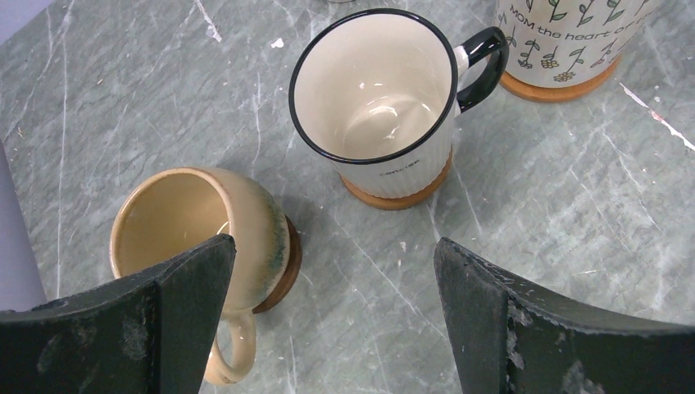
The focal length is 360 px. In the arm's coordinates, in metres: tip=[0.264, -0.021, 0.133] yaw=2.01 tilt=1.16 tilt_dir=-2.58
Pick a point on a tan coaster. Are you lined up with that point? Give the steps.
Tan coaster: pixel (543, 94)
Going straight down, the gripper lands at: (383, 263)
Error right in the image ~ 0.121 m
Error up in the image ~ 0.117 m
Image right, in the arm's axes = (cos(yaw), sin(yaw)) = (cos(2.01), sin(2.01)) = (-0.425, 0.905)
Image up, in the arm's axes = (-sin(yaw), cos(yaw)) = (-0.905, -0.425)
Move = error right * image right + error up * image up = 0.121 * (-0.425, 0.905) + 0.117 * (-0.905, -0.425) = (-0.157, 0.060) m
Goal = tip + move = (0.264, -0.021) + (-0.157, 0.060) = (0.107, 0.039) m
Length of the move = sqrt((-0.157)**2 + 0.060**2) = 0.168 m
Lined up (within 0.02 m)? 0.168 >= 0.02, so no
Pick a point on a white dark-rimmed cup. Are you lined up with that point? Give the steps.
White dark-rimmed cup: pixel (377, 103)
Going straight down, the gripper lands at: (383, 263)
Error right in the image ~ 0.006 m
Error up in the image ~ 0.105 m
Image right, in the arm's axes = (cos(yaw), sin(yaw)) = (cos(2.01), sin(2.01)) = (-0.425, 0.905)
Image up, in the arm's axes = (-sin(yaw), cos(yaw)) = (-0.905, -0.425)
Move = error right * image right + error up * image up = 0.006 * (-0.425, 0.905) + 0.105 * (-0.905, -0.425) = (-0.098, -0.039) m
Goal = tip + move = (0.264, -0.021) + (-0.098, -0.039) = (0.166, -0.060) m
Length of the move = sqrt((-0.098)**2 + (-0.039)**2) = 0.105 m
Lined up (within 0.02 m)? 0.105 >= 0.02, so no
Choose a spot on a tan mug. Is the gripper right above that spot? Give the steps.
Tan mug: pixel (192, 204)
Going straight down, the gripper lands at: (383, 263)
Error right in the image ~ -0.127 m
Error up in the image ~ 0.039 m
Image right, in the arm's axes = (cos(yaw), sin(yaw)) = (cos(2.01), sin(2.01)) = (-0.425, 0.905)
Image up, in the arm's axes = (-sin(yaw), cos(yaw)) = (-0.905, -0.425)
Move = error right * image right + error up * image up = -0.127 * (-0.425, 0.905) + 0.039 * (-0.905, -0.425) = (0.019, -0.132) m
Goal = tip + move = (0.264, -0.021) + (0.019, -0.132) = (0.283, -0.153) m
Length of the move = sqrt(0.019**2 + (-0.132)**2) = 0.133 m
Lined up (within 0.02 m)? 0.133 >= 0.02, so no
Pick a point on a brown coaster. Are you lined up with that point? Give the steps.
Brown coaster: pixel (392, 204)
Going straight down, the gripper lands at: (383, 263)
Error right in the image ~ 0.009 m
Error up in the image ~ 0.042 m
Image right, in the arm's axes = (cos(yaw), sin(yaw)) = (cos(2.01), sin(2.01)) = (-0.425, 0.905)
Image up, in the arm's axes = (-sin(yaw), cos(yaw)) = (-0.905, -0.425)
Move = error right * image right + error up * image up = 0.009 * (-0.425, 0.905) + 0.042 * (-0.905, -0.425) = (-0.042, -0.010) m
Goal = tip + move = (0.264, -0.021) + (-0.042, -0.010) = (0.222, -0.031) m
Length of the move = sqrt((-0.042)**2 + (-0.010)**2) = 0.043 m
Lined up (within 0.02 m)? 0.043 >= 0.02, so no
